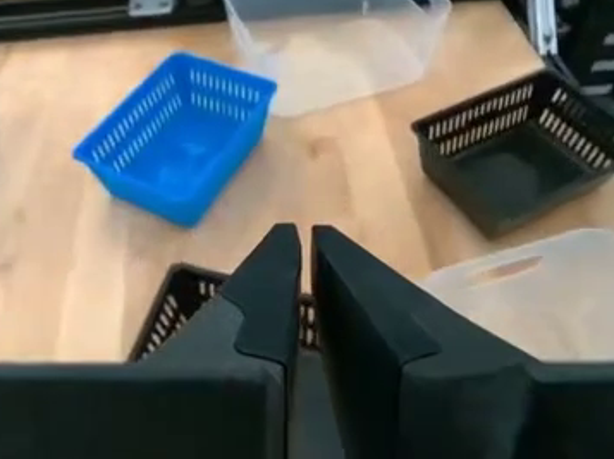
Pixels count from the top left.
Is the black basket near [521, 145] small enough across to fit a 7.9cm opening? No
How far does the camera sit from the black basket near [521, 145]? ~50cm
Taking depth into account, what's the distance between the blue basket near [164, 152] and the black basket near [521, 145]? ~32cm
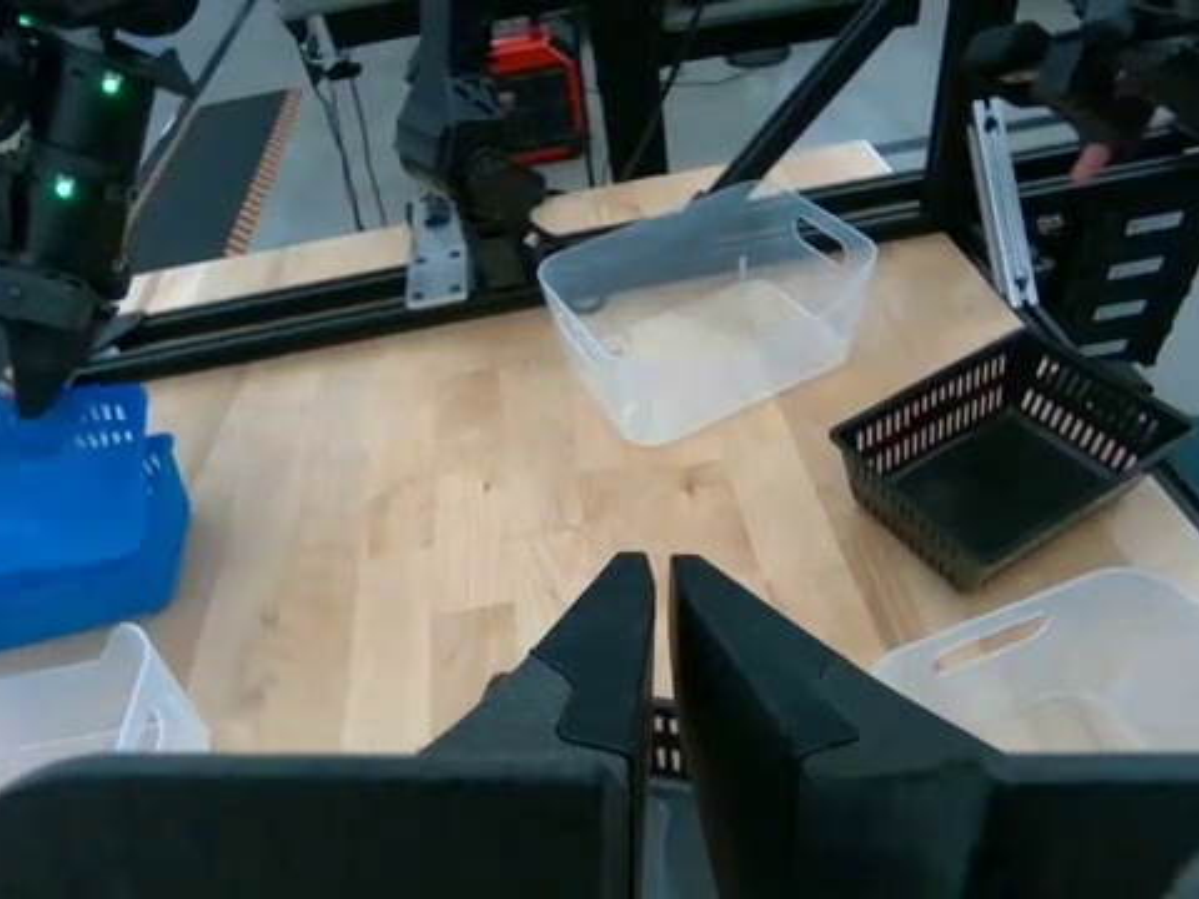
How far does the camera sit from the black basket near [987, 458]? ~48cm
